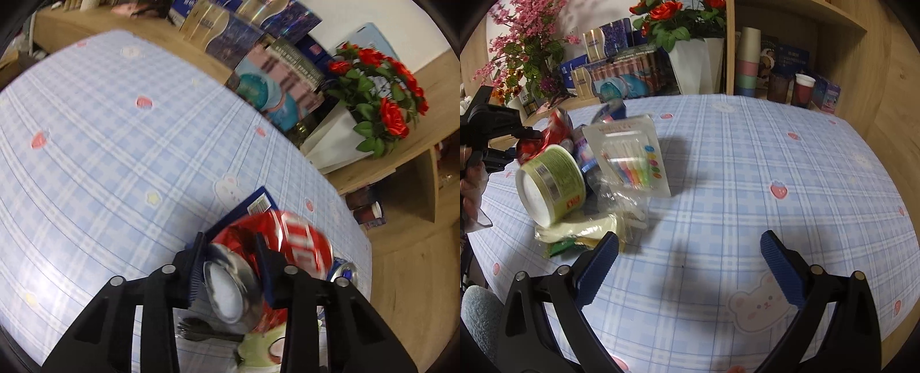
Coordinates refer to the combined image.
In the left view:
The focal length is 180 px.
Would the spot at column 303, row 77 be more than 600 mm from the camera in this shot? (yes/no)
no

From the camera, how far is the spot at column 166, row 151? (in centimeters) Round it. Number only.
21

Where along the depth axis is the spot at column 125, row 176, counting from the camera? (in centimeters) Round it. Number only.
17

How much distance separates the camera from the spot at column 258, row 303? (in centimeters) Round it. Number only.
9

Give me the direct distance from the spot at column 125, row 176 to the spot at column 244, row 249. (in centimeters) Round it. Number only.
14

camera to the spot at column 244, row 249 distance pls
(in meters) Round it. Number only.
0.12

